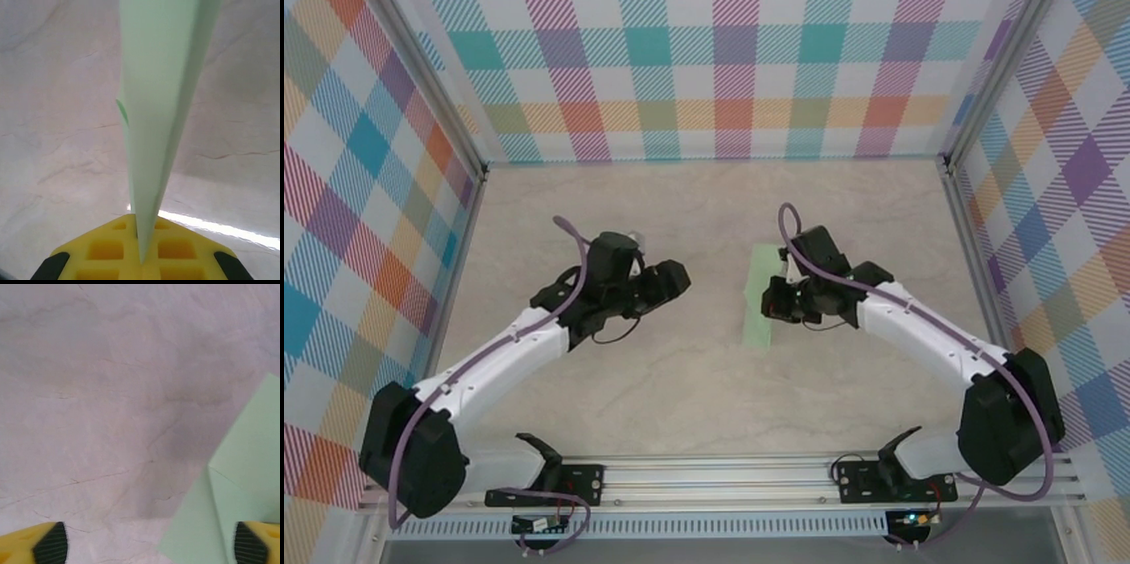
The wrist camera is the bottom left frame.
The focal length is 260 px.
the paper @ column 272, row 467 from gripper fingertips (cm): 16.4
